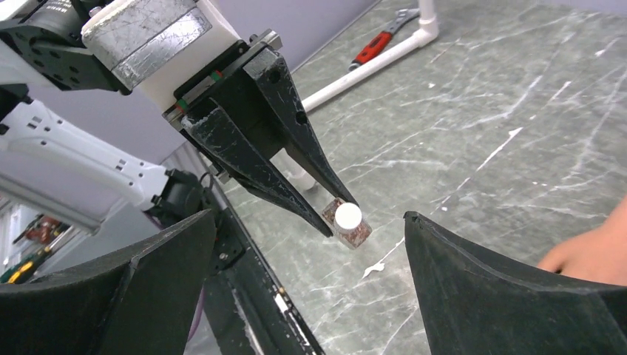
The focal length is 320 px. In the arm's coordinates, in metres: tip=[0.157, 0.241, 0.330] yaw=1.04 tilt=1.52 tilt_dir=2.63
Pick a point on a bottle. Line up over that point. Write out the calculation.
Bottle: pixel (349, 222)
Going straight down, the gripper lands at: (418, 340)
Offset right in the picture ≈ 0.008 m (measured in the arm's xy plane; from this camera angle, the point appears left of the landing spot)
Offset up in the picture ≈ 0.016 m
Picture right, in the arm's axes = (cos(yaw), sin(yaw)) = (cos(1.04), sin(1.04)) = (0.506, 0.862)
Picture up, in the arm's axes = (-sin(yaw), cos(yaw)) = (-0.862, 0.506)
Move = offset right × picture right + offset up × picture up = 0.008 × (0.506, 0.862) + 0.016 × (-0.862, 0.506) = (-0.010, 0.015) m
Goal = tip + move = (0.157, 0.241) + (-0.010, 0.015) = (0.147, 0.256) m
Distance to move = √((-0.010)² + 0.015²) = 0.018 m
Lined up to begin with (within 0.02 m)? 0.018 < 0.02, so yes
